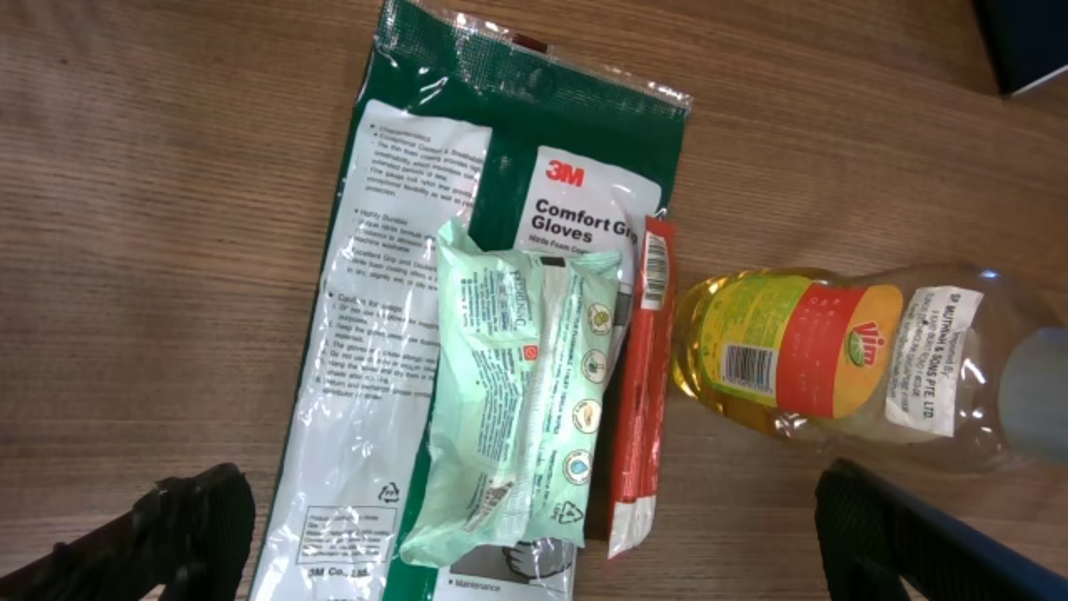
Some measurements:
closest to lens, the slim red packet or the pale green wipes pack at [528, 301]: the pale green wipes pack
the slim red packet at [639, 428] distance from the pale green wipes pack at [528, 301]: 8 cm
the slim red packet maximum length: 14 cm
